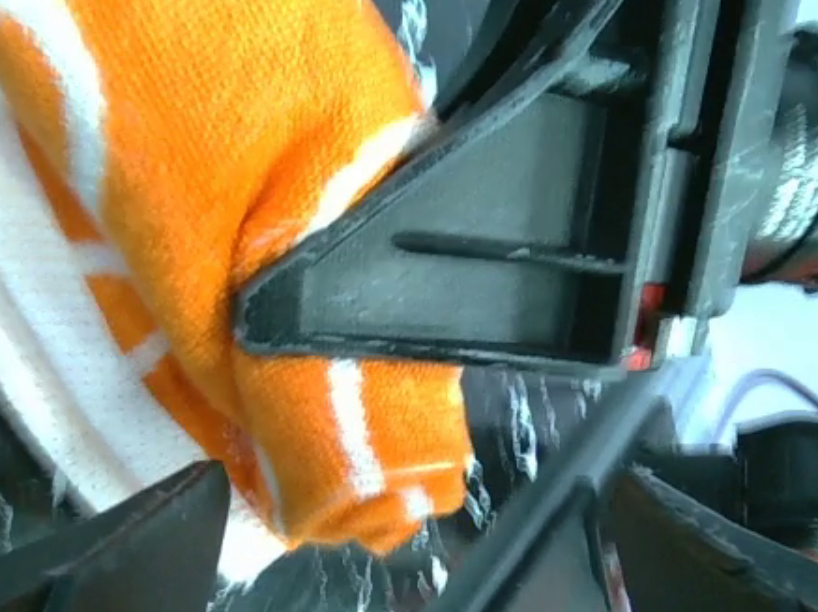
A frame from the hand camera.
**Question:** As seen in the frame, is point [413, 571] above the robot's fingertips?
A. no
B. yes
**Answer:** A

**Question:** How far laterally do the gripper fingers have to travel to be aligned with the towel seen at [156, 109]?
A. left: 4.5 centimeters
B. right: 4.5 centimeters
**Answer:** A

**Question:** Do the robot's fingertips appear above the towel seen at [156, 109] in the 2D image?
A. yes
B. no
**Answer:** B

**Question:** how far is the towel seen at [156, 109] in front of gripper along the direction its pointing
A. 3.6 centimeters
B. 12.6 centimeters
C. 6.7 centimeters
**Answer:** A

